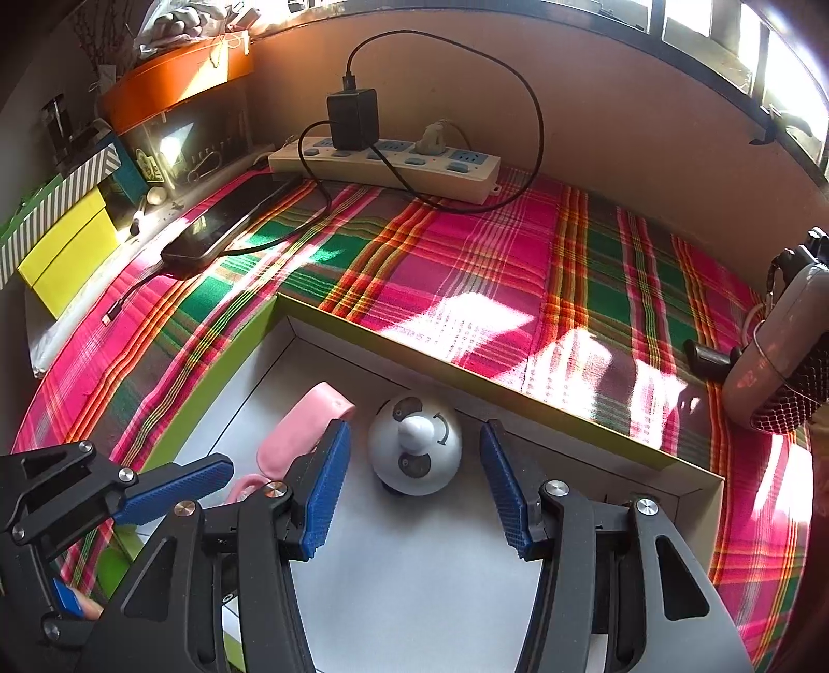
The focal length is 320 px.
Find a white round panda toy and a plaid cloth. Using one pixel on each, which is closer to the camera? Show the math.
White round panda toy: pixel (413, 433), depth ≈ 11.6 cm
Plaid cloth: pixel (568, 300), depth ≈ 19.5 cm
Comparison: 11.6 < 19.5
Closer to the camera: white round panda toy
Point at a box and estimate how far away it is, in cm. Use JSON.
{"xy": [413, 585], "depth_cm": 10.3}
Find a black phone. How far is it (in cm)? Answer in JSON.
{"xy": [211, 232], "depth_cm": 22.6}
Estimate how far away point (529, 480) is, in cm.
8.0
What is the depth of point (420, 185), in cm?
26.1
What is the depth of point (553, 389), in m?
0.156
